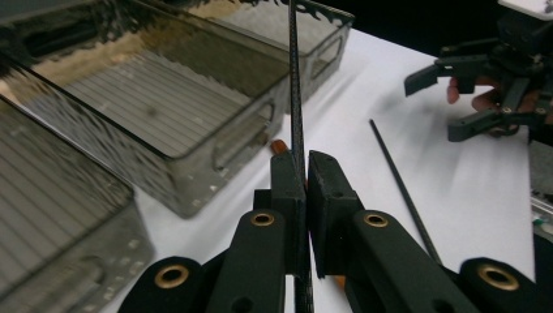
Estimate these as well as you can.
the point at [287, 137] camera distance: 316 mm
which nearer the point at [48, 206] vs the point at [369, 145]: the point at [48, 206]
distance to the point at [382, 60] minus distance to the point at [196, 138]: 160 mm
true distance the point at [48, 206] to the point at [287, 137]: 224 mm
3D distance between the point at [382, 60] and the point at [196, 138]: 333 mm
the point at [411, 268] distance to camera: 54 mm
